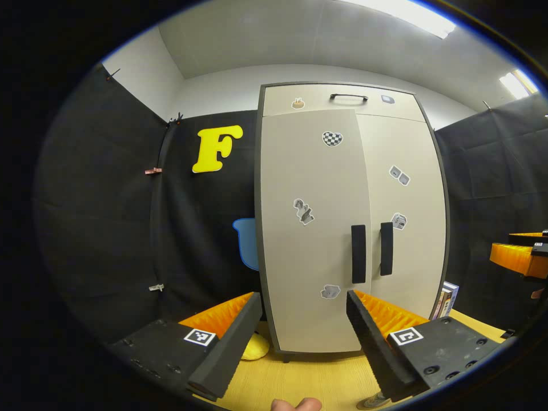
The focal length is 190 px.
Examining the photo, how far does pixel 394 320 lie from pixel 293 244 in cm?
33.8

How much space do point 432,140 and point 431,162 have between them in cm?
10.7

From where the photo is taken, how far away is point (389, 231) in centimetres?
33.5

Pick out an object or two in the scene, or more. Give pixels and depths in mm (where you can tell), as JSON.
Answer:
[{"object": "small box", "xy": [449, 298]}, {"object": "wooden table", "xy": [310, 379]}, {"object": "black handle", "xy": [349, 96], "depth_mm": 454}]

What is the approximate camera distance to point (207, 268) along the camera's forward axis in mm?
918

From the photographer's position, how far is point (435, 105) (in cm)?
94.5

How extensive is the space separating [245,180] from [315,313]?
0.809 m

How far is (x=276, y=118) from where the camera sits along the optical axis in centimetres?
46.6

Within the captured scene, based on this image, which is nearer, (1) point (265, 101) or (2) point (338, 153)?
(2) point (338, 153)

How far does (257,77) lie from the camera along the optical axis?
112.3 cm

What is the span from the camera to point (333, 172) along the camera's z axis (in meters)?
0.377

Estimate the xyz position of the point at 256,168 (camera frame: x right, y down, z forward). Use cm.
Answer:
(-4.8, -11.1, 47.3)

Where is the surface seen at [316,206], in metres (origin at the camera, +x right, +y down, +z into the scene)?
(0.092, 0.003, 0.389)

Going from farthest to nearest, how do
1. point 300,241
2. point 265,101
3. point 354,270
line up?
point 265,101, point 300,241, point 354,270

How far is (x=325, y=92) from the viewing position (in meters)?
0.473

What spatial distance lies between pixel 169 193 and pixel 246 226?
50.6 centimetres

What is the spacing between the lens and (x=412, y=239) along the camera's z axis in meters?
0.368

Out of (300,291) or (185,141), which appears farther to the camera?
(185,141)
